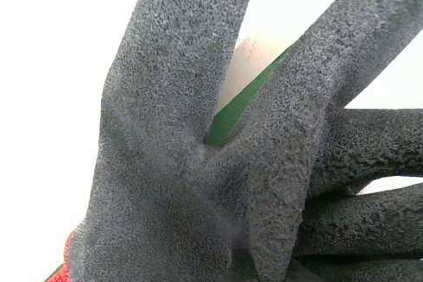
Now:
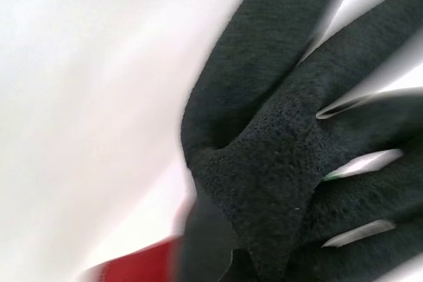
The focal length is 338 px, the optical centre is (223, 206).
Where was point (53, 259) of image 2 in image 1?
out of view
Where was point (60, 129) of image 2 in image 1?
out of view
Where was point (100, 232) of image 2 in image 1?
out of view
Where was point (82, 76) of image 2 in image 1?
out of view
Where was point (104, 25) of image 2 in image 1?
out of view
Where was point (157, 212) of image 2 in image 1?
out of view
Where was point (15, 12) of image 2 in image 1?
out of view
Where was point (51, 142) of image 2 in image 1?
out of view
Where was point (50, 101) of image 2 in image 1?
out of view
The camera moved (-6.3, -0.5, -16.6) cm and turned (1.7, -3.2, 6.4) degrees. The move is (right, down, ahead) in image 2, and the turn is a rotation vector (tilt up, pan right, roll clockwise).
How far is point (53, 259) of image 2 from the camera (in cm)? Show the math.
Match in image 1: out of view, so can't triangulate
Depth ≈ 30.6 cm
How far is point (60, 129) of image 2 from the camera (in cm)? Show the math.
Match in image 1: out of view, so can't triangulate
Depth ≈ 29.7 cm
